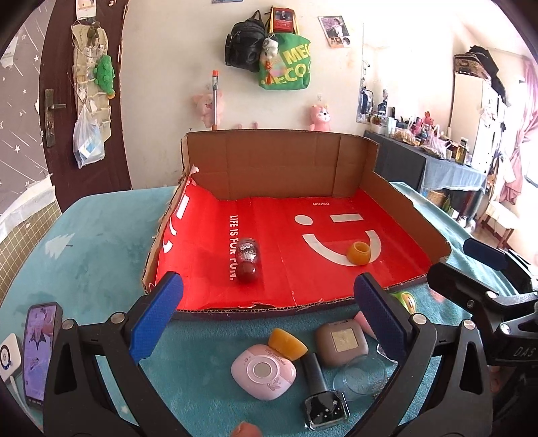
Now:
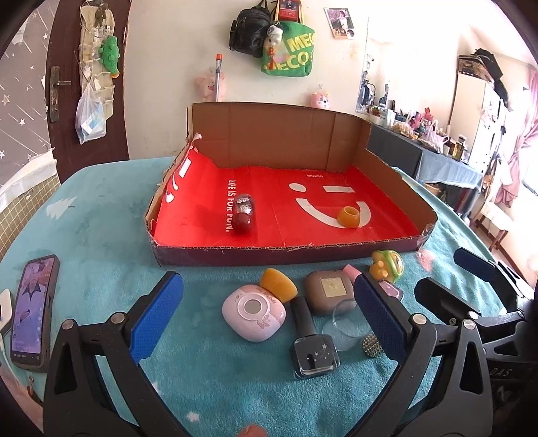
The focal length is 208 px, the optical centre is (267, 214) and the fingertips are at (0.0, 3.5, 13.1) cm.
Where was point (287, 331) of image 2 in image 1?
[298, 387]
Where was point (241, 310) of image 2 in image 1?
[251, 374]
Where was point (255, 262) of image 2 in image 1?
[262, 316]
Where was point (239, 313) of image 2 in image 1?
[249, 376]
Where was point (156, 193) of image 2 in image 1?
[152, 247]
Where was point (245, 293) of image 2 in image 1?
[254, 356]
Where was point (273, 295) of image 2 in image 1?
[283, 356]
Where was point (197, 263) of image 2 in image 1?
[202, 319]
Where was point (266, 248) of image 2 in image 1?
[274, 309]
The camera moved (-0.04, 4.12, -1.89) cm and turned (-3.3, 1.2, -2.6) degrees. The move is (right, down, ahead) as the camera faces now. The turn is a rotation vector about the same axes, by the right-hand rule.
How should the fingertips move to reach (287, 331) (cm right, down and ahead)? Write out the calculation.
Match in image 1: (298, 387)
Lens distortion: too large to triangulate
Depth ~ 16.3 cm
Right of the camera ~ 1.8 cm
Down from the camera ~ 10.4 cm
From the fingertips = (right, down, depth) - fingertips = (1.8, 10.4, 16.3) - (0.0, 3.5, 13.1) = (1.8, 6.9, 3.2) cm
Between the fingers? no
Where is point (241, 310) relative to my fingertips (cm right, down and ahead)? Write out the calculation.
Match in image 1: (251, 374)
Lens distortion: too large to triangulate
Depth ~ 15.5 cm
Right of the camera ~ -2.1 cm
Down from the camera ~ 7.8 cm
From the fingertips = (right, down, depth) - fingertips = (-2.1, 7.8, 15.5) - (0.0, 3.5, 13.1) = (-2.1, 4.3, 2.4) cm
Between the fingers? no
